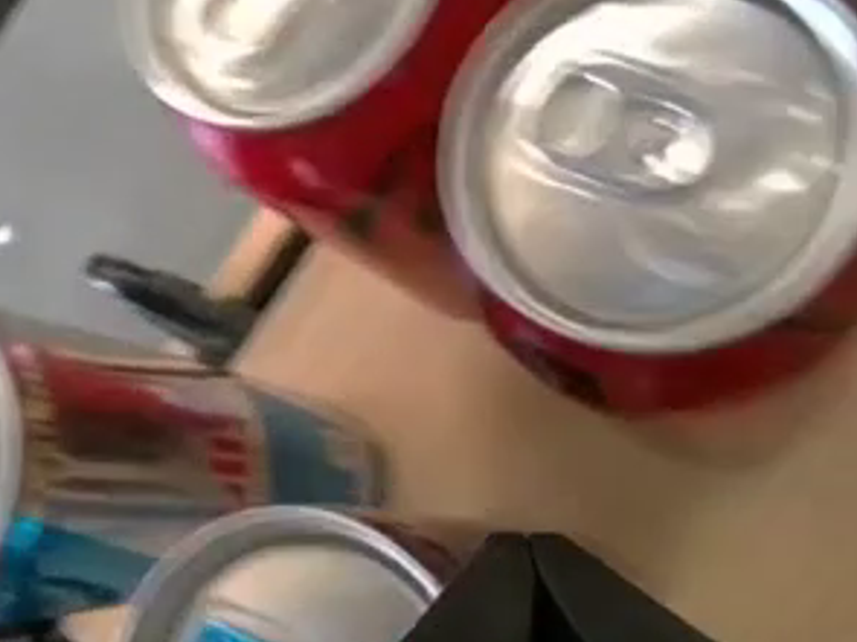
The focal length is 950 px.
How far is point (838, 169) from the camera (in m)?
0.109
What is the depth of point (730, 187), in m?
0.113
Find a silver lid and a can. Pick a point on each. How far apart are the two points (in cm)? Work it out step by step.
Silver lid: pixel (666, 114), depth: about 11.6 cm
Can: pixel (4, 454), depth: about 13.2 cm
Gap across the image: about 9.9 cm
Depth gap = 13.2 - 11.6 = 1.6 cm
Straight-line distance = sqrt(gap across the image^2 + depth gap^2) = sqrt(9.9^2 + 1.6^2) = 10.0 cm
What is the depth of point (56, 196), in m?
1.476
